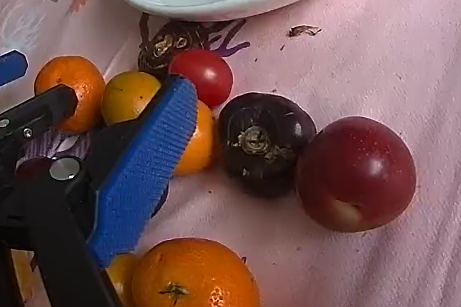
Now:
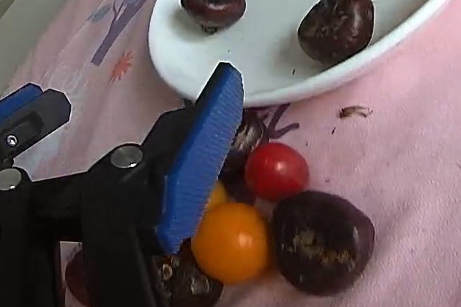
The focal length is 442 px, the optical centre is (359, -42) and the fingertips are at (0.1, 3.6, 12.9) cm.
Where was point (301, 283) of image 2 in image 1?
[244, 178]
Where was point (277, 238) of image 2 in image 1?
[223, 135]
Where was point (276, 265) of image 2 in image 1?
[221, 160]
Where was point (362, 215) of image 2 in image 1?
[306, 115]
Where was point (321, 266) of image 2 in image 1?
[264, 161]
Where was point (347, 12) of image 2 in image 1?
out of view
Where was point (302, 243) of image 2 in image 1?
[247, 139]
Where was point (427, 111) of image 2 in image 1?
[372, 29]
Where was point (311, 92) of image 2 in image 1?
[266, 0]
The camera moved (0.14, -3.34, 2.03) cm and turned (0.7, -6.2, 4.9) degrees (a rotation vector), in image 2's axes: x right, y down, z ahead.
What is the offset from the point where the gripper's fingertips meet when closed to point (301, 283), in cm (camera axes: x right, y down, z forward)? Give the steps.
Match in image 1: (244, 178)
Lens distortion: too large to triangulate
Estimated depth ≈ 13.2 cm
Right of the camera ≈ -2.2 cm
Down from the camera ≈ 12.2 cm
Offset = (right, down, depth) − fingertips = (-2.2, 12.2, 13.2) − (0.1, 3.6, 12.9) = (-2.3, 8.6, 0.3) cm
Between the fingers? no
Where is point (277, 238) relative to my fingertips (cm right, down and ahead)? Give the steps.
Match in image 1: (223, 135)
Lens distortion: too large to triangulate
Estimated depth ≈ 14.7 cm
Right of the camera ≈ -3.2 cm
Down from the camera ≈ 11.1 cm
Offset = (right, down, depth) − fingertips = (-3.2, 11.1, 14.7) − (0.1, 3.6, 12.9) = (-3.3, 7.5, 1.8) cm
Between the fingers? no
